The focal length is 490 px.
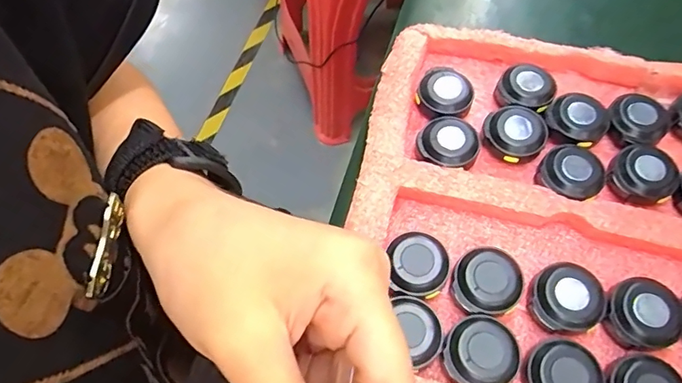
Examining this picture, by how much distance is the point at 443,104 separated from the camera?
255mm

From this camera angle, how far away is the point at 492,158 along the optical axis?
0.822 feet

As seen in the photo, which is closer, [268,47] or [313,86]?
[313,86]

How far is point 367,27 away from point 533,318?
4.136 ft

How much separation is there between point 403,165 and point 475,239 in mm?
48

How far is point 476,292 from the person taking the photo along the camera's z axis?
207 mm

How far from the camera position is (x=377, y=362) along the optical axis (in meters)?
0.14

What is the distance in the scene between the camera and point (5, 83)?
0.13 meters

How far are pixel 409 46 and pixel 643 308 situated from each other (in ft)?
0.56

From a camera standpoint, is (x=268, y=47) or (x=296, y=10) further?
(x=268, y=47)

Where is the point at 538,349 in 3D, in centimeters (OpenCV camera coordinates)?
(8.1, 6.5, 20.2)

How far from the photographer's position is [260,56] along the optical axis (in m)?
1.37

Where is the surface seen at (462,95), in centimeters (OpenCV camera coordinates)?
(6.3, -4.9, 25.4)

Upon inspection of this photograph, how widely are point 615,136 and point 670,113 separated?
31mm

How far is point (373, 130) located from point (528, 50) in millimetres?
103

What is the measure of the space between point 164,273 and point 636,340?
184 millimetres

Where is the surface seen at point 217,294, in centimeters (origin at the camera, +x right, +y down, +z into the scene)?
(-3.4, 2.8, 13.6)

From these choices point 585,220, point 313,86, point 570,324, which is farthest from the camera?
point 313,86

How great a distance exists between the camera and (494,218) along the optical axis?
234 mm

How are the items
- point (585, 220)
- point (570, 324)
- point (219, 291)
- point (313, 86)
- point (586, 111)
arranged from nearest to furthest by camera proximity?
point (219, 291) → point (570, 324) → point (585, 220) → point (586, 111) → point (313, 86)

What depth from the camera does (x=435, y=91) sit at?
0.26 m

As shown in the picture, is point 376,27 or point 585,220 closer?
point 585,220

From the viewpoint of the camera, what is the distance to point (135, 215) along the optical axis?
0.17 m
